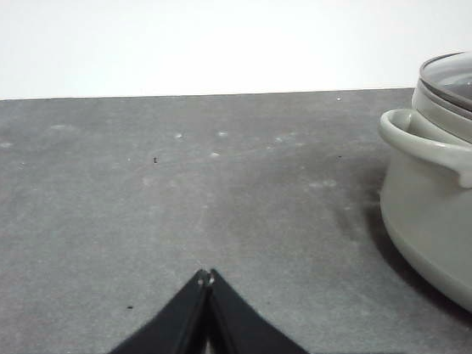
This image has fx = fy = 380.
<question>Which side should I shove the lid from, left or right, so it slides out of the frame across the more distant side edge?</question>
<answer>right</answer>
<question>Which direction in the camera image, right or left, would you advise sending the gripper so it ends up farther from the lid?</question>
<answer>left</answer>
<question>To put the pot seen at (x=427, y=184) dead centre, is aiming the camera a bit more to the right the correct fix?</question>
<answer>yes</answer>
